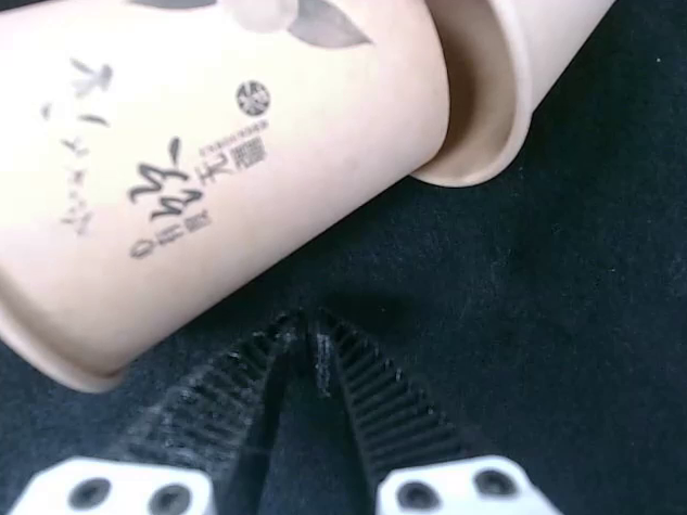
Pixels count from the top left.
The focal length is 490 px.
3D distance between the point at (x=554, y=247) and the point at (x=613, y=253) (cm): 1.9
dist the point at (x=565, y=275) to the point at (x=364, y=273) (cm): 6.3
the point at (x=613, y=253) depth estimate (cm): 15.8
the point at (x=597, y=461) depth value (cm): 15.3
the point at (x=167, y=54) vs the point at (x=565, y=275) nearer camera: point at (x=167, y=54)
